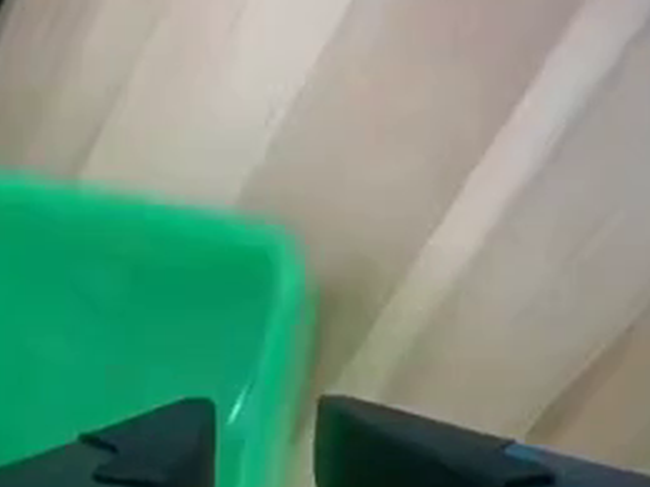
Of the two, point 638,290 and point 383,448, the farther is point 638,290.
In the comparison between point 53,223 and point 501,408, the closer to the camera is point 501,408.
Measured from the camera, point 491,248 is 197 millimeters away.
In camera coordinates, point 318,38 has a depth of 211 millimeters.
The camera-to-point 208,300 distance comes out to 217 millimeters.
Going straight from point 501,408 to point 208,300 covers 79 millimeters.
